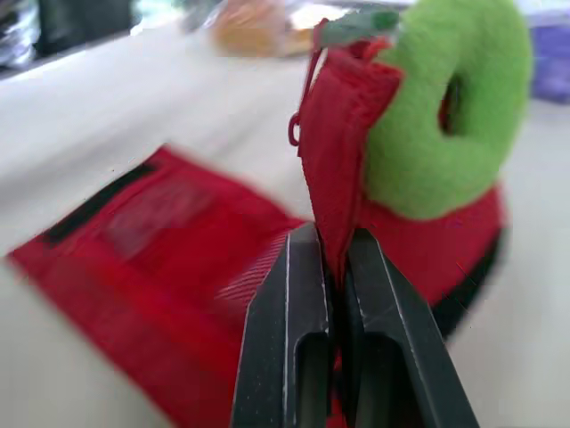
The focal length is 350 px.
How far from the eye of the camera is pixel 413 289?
6.5cm

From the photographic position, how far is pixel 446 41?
3.58 inches

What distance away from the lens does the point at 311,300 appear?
6.2cm

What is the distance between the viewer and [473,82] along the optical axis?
0.101 m

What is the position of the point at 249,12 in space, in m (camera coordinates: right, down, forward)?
(-0.063, -0.341, 0.579)

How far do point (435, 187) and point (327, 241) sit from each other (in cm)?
4.6

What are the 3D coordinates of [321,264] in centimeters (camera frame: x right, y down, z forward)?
(0.7, 1.0, 6.8)

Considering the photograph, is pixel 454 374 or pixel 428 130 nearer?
pixel 454 374

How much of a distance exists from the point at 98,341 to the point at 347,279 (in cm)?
22.7

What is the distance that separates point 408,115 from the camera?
0.090m

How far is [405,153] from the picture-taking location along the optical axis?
9.2cm

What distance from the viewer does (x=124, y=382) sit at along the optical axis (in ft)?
0.690

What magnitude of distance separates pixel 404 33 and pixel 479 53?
0.027 meters

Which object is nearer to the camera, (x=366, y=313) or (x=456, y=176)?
(x=366, y=313)

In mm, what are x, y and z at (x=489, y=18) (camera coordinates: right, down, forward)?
(56, -54, 94)

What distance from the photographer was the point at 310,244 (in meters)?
0.073

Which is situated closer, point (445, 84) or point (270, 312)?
point (270, 312)

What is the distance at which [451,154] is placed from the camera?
0.326 feet

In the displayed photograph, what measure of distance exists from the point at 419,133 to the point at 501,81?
34mm
